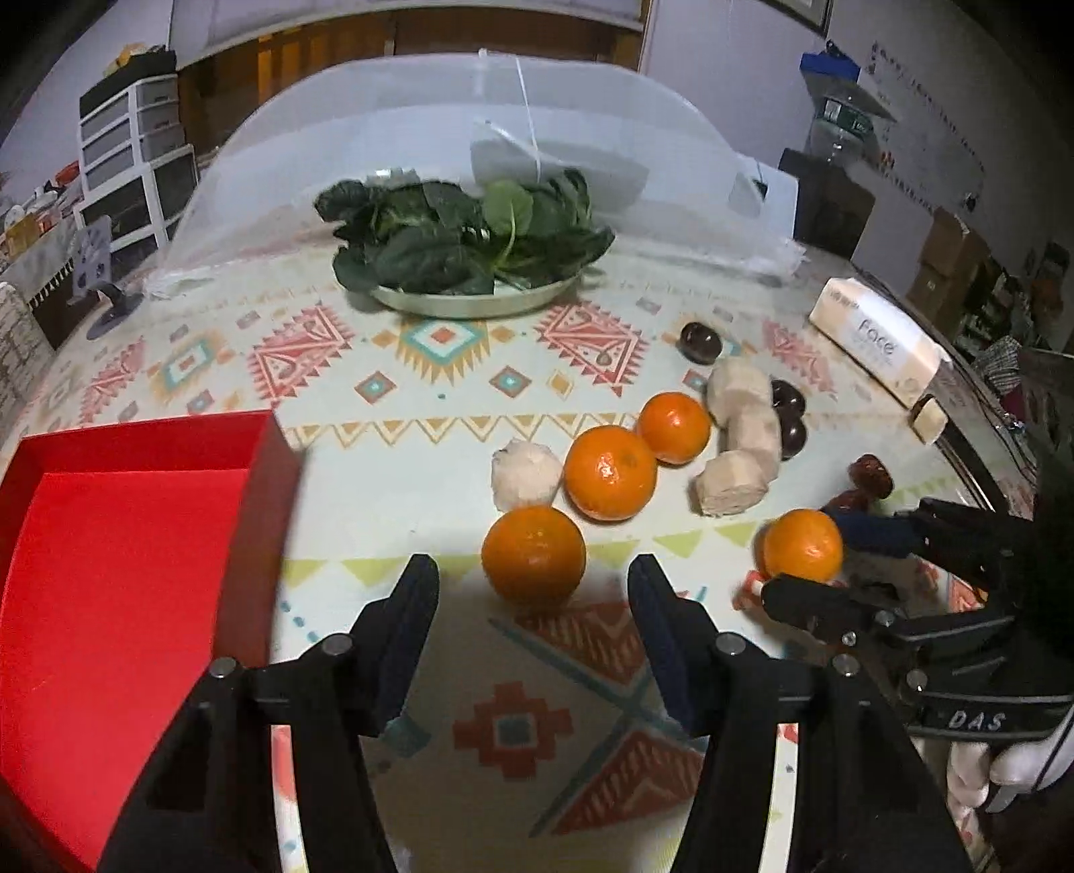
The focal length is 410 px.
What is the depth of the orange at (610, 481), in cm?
15.1
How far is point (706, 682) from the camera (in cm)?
6.3
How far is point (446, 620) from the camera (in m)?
0.131
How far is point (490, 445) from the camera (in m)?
0.183
